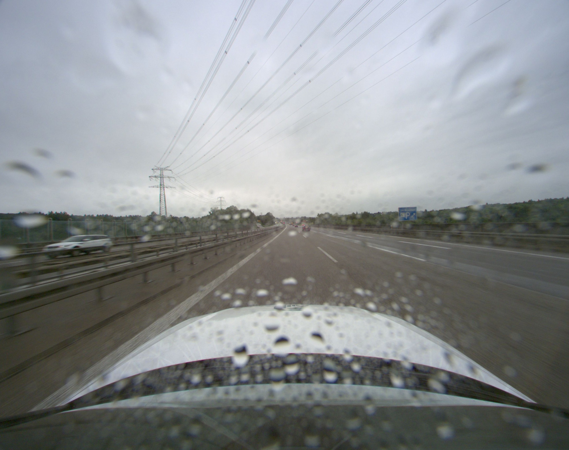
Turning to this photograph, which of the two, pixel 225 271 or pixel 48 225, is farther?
pixel 48 225

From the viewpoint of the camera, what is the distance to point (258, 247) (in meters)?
15.3

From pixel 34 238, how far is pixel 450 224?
133 feet

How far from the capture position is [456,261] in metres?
8.36

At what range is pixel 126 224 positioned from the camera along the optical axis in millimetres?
32922

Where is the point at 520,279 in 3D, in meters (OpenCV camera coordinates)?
(6.22, 1.47, 5.70)

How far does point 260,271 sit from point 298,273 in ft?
4.52

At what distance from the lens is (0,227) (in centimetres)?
1859

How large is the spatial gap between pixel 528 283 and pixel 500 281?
588 mm

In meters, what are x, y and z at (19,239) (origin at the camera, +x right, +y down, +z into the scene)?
(-25.17, 1.43, 19.93)

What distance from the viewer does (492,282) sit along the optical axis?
549 centimetres

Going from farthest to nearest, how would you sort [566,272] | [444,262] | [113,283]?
[444,262] → [566,272] → [113,283]

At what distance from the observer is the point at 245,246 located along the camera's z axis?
15962mm

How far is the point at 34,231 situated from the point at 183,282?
27043mm

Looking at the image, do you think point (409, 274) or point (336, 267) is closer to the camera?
point (409, 274)

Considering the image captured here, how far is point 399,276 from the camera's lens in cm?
635

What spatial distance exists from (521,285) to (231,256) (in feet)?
33.3

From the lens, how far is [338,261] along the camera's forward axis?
9.05 meters

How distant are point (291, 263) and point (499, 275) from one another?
258 inches

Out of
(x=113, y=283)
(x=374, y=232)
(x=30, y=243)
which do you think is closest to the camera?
(x=113, y=283)

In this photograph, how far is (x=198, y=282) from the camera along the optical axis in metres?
5.98

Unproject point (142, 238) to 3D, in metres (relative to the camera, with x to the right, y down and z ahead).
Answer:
(-24.75, 2.47, 36.03)

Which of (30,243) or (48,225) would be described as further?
(48,225)
